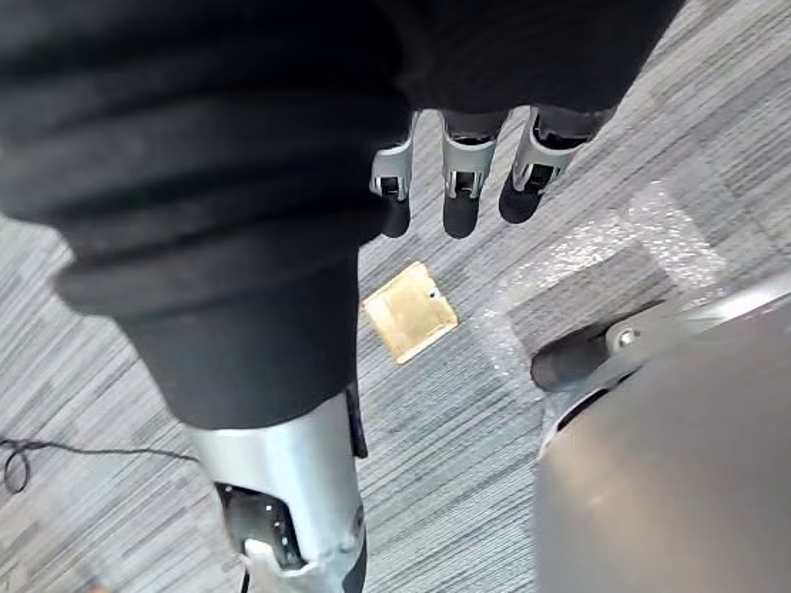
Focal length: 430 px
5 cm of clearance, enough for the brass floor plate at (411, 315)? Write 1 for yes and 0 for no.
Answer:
0
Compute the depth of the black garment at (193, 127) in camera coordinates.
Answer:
about 4 cm
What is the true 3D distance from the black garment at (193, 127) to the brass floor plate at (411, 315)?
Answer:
about 57 cm
